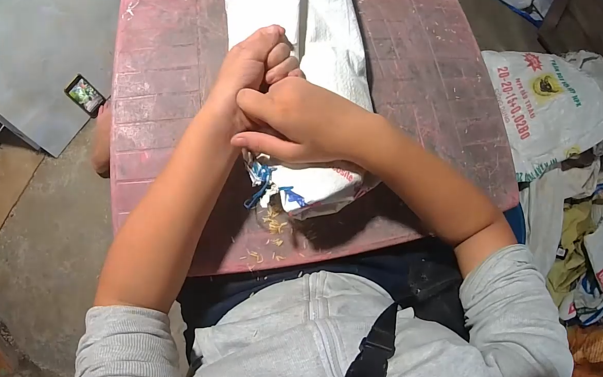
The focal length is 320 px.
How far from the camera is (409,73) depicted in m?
0.443

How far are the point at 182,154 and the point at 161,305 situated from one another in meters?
0.157

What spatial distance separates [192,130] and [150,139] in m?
0.101

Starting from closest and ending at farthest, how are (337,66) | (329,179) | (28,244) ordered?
1. (329,179)
2. (337,66)
3. (28,244)

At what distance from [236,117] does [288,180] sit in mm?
79

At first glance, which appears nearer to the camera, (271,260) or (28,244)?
(271,260)

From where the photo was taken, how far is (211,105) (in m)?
0.287

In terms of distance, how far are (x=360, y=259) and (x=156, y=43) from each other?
40.0 centimetres

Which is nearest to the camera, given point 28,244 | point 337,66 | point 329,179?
point 329,179

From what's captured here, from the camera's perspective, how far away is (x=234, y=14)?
34.4 centimetres

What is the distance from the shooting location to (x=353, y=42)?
1.242 feet

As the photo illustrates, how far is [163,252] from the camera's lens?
26.6 centimetres

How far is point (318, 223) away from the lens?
1.245ft

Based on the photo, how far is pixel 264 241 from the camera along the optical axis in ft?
1.199

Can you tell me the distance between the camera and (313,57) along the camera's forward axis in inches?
13.88

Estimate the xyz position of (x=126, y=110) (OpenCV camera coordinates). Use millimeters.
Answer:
(-218, -94, 344)

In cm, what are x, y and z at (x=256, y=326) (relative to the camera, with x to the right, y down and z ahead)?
(-3.9, 13.4, 28.3)

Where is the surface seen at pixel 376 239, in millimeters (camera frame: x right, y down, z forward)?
(96, 66, 395)

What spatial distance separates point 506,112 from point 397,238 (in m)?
0.865

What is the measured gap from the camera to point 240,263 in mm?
354

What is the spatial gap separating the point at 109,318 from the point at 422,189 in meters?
0.329
